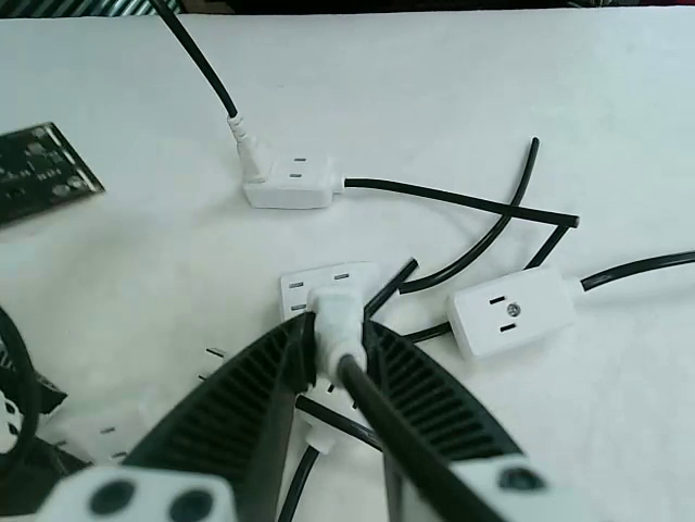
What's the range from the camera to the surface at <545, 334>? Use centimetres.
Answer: 20.9cm
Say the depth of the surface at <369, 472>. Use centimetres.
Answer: 20.6cm
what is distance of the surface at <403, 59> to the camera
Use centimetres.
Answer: 33.3cm
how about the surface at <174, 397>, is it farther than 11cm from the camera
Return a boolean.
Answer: true
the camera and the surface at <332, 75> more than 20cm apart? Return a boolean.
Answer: true
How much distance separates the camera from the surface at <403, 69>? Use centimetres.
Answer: 32.8cm
